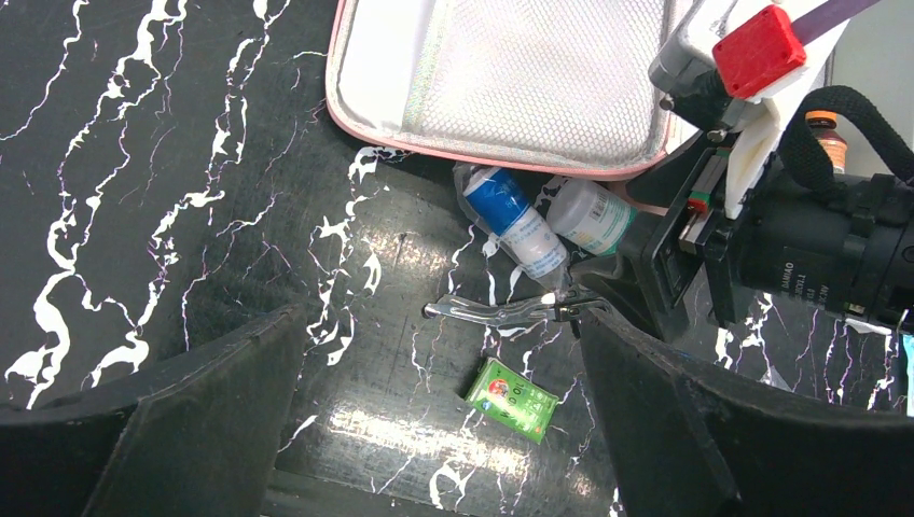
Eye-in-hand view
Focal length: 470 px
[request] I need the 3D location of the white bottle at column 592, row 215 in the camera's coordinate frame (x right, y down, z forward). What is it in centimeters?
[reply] 9.7, -3.2, 31.6
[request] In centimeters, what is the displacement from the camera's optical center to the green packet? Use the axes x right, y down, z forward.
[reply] 3.8, 9.0, 31.0
